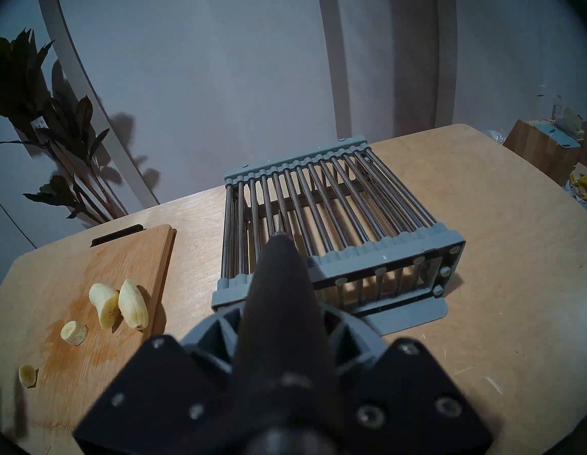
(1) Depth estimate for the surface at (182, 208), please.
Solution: 47.7 centimetres
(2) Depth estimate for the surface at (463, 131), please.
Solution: 49.1 centimetres
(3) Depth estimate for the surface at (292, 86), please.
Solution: 125.6 centimetres
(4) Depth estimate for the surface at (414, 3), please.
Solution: 120.3 centimetres
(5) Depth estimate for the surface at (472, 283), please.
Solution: 25.3 centimetres
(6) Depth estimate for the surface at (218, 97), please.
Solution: 137.7 centimetres
